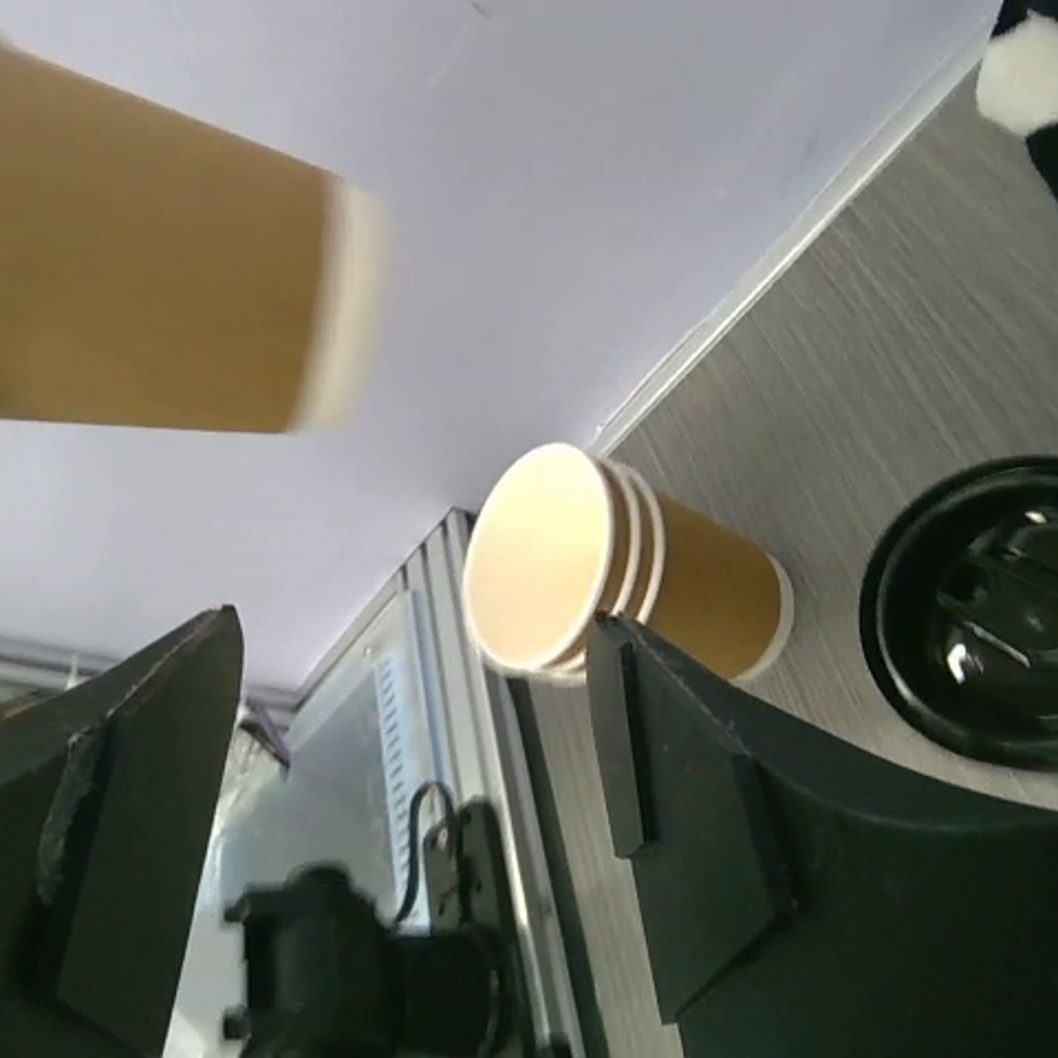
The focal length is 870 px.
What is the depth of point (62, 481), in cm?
57.3
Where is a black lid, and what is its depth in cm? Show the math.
Pixel: (997, 585)
Edges: (996, 463), (996, 761)
Apparent size = 761 − 463 = 298 px
Real size ≈ 8.7 cm
Distance from the camera = focal length × real size ÷ apparent size = 870 × 8.7 ÷ 298 = 25.4 cm
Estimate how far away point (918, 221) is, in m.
0.351
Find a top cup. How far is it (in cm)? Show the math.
Pixel: (122, 263)
Edges: (127, 423), (147, 102)
Apparent size = √((147 − 127)² + (423 − 102)²) = 322 px
Real size ≈ 6.8 cm
Distance from the camera = focal length × real size ÷ apparent size = 870 × 6.8 ÷ 322 = 18.4 cm
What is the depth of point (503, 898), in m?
0.461
